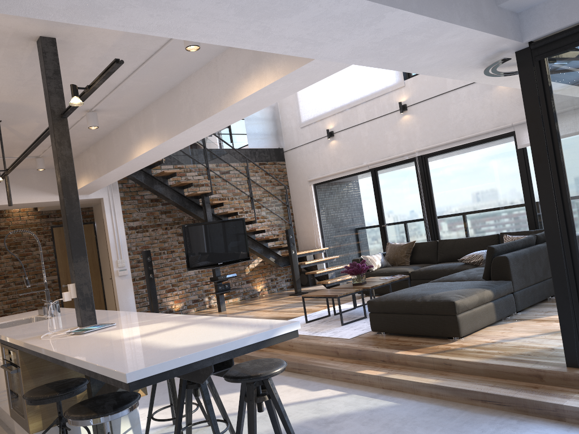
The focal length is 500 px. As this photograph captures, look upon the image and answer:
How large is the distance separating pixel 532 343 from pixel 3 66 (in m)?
4.50

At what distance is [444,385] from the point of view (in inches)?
137

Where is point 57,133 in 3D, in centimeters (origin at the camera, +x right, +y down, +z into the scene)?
(-154, -61, 334)

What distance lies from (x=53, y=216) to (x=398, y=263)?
6297 millimetres

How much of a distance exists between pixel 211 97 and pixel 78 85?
116cm

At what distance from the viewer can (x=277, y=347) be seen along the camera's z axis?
5.39 metres

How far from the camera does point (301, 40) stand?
2.50 m

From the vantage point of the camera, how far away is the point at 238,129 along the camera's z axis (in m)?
10.1

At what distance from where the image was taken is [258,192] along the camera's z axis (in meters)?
8.93

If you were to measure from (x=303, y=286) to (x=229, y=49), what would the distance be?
22.6 ft

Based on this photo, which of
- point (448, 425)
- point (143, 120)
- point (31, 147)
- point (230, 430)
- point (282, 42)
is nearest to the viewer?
point (282, 42)

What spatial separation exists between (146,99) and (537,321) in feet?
14.0

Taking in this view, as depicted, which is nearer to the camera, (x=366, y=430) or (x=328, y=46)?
(x=328, y=46)

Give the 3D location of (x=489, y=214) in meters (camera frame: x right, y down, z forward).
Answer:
(2.94, -0.15, 7.37)

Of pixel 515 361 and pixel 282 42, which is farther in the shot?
pixel 515 361

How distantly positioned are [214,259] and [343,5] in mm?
6423

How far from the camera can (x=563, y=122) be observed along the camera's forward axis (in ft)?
10.2

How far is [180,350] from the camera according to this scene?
6.67 feet

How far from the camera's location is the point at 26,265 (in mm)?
8918

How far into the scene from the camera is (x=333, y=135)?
9487 mm

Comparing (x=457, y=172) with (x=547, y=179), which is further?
(x=457, y=172)

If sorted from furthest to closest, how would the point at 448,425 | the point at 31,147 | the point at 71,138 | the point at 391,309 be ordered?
the point at 71,138, the point at 391,309, the point at 31,147, the point at 448,425

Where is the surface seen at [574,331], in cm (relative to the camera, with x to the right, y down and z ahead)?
(178, 67, 314)
